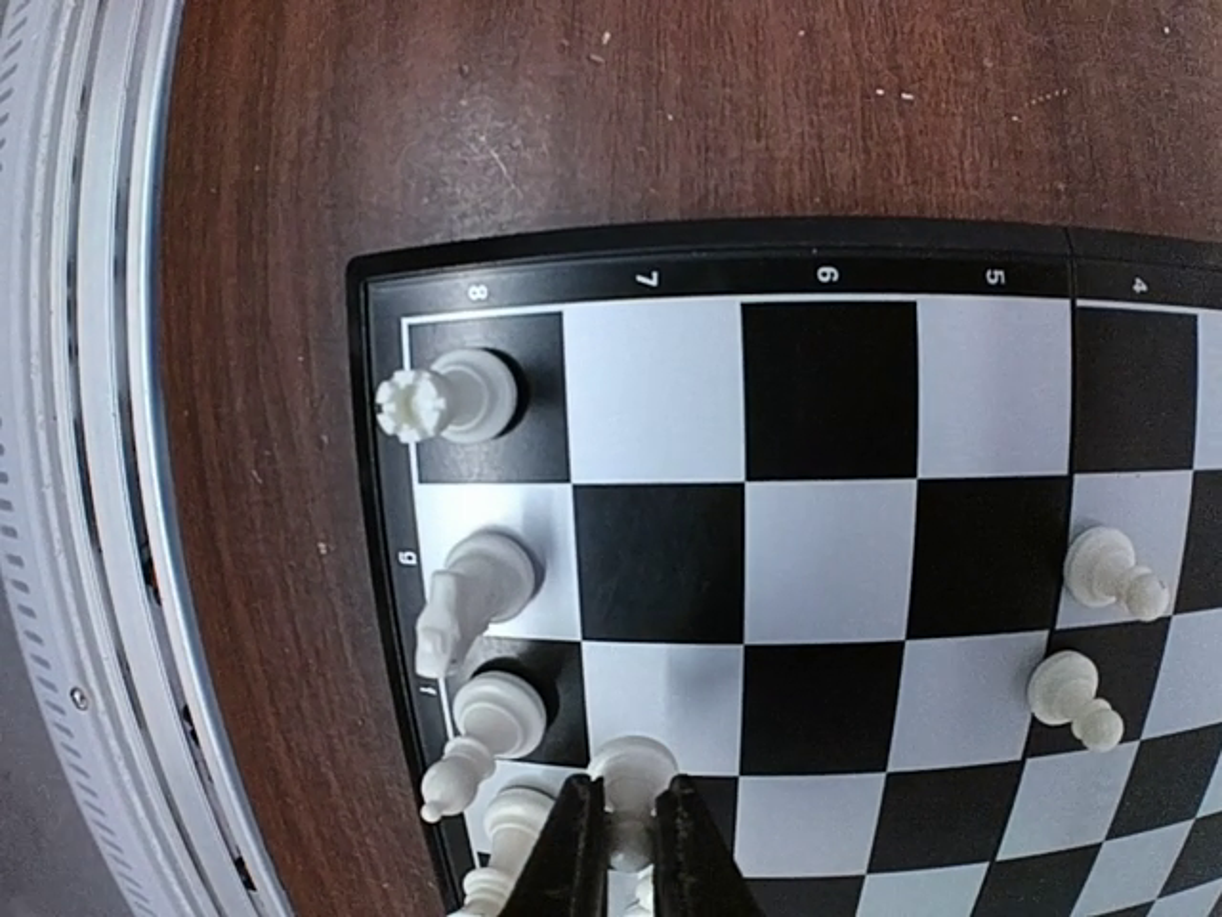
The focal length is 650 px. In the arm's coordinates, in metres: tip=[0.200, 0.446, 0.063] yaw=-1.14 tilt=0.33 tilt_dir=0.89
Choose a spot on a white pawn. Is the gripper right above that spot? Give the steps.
White pawn: at (1062, 688)
Where the gripper would land: (631, 800)
Offset right in the picture ≈ 0.081 m
Offset up in the picture ≈ 0.007 m
Picture right, in the arm's axes = (cos(yaw), sin(yaw)) = (cos(-1.14), sin(-1.14)) = (0.418, -0.909)
Picture up, in the arm's axes = (-sin(yaw), cos(yaw)) = (0.909, 0.418)
Move = offset right · picture right + offset up · picture up = 0.081 · (0.418, -0.909) + 0.007 · (0.909, 0.418) = (0.040, -0.071) m
Goal = tip + move = (0.200, 0.446) + (0.040, -0.071) = (0.240, 0.375) m
Distance to move = √(0.040² + (-0.071)²) = 0.081 m
Lined up (within 0.02 m)? 0.081 ≥ 0.02, so no
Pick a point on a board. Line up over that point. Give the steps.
Board: at (804, 463)
Where the gripper would land: (631, 800)
Offset right in the picture ≈ 0.027 m
Offset up in the picture ≈ 0.050 m
Picture right, in the arm's axes = (cos(yaw), sin(yaw)) = (cos(-1.14), sin(-1.14)) = (0.418, -0.909)
Picture up, in the arm's axes = (-sin(yaw), cos(yaw)) = (0.909, 0.418)
Move = offset right · picture right + offset up · picture up = 0.027 · (0.418, -0.909) + 0.050 · (0.909, 0.418) = (0.057, -0.004) m
Goal = tip + move = (0.200, 0.446) + (0.057, -0.004) = (0.257, 0.442) m
Distance to move = √(0.057² + (-0.004)²) = 0.057 m
Lined up before moving (within 0.02 m)? 0.057 ≥ 0.02, so no
